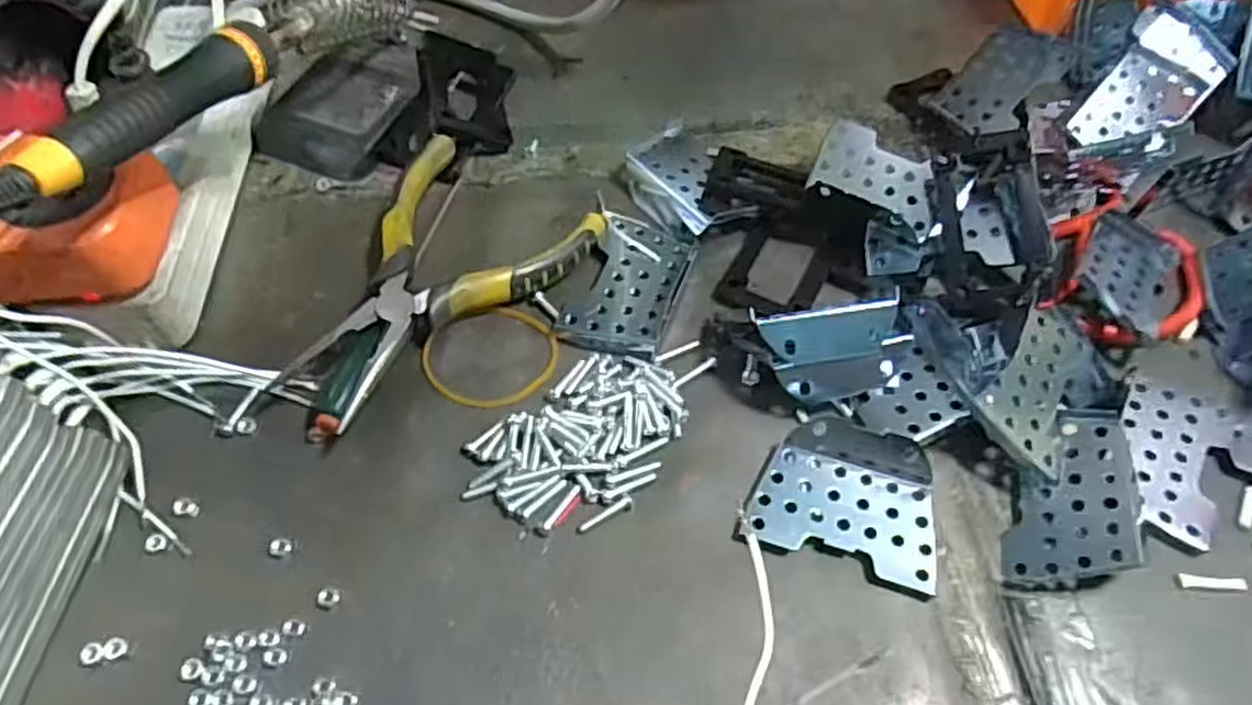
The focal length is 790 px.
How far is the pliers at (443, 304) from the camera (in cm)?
34.7
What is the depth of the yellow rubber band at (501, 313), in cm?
33.7
